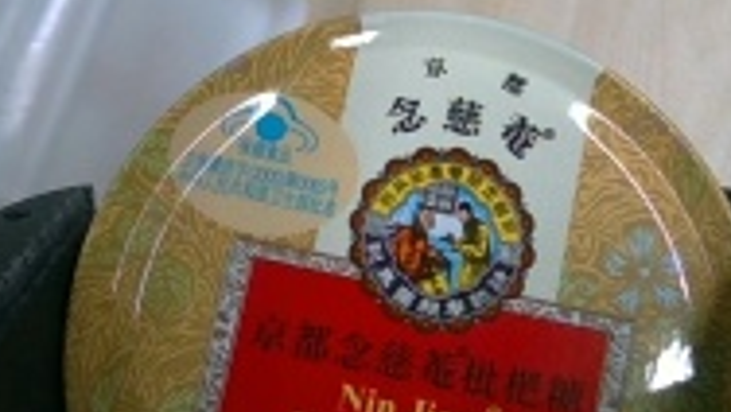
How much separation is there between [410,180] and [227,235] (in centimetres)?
1.7

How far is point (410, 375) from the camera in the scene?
0.251 ft

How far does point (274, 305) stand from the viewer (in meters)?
0.08

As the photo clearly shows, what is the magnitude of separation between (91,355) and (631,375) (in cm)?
4.9

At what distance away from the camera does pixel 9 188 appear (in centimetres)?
21.2

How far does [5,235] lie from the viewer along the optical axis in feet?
0.27

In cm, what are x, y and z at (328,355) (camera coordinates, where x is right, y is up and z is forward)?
(-0.3, -1.3, 7.6)

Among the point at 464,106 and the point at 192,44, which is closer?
the point at 464,106

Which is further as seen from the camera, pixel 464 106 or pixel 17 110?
pixel 17 110

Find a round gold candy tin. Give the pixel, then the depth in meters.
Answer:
(417,336), 0.077 meters

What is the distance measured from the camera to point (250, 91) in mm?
78

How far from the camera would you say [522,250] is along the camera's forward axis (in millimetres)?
77

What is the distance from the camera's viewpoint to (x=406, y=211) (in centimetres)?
7.7

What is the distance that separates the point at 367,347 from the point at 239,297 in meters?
0.01

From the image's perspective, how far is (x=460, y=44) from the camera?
0.08 m

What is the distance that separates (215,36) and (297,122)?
0.15 meters

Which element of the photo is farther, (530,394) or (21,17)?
(21,17)

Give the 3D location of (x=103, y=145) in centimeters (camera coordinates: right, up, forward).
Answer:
(-6.8, 1.6, 21.6)
